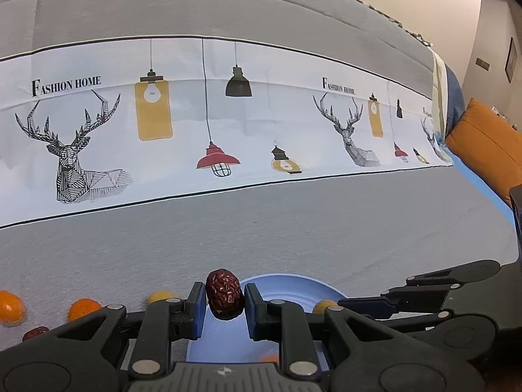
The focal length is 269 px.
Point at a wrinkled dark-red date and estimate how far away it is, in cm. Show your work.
Location: (226, 299)
Endpoints: (216, 269), (233, 319)
Apparent size = √((233 - 216)² + (319 - 269)²) = 53 px
Physical size ≈ 3.1 cm
Depth = focal length · physical size / apparent size = 269 · 3.1 / 53 = 15.7 cm
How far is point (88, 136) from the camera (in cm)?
39.3
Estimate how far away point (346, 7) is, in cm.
50.5
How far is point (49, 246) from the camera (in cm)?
29.1
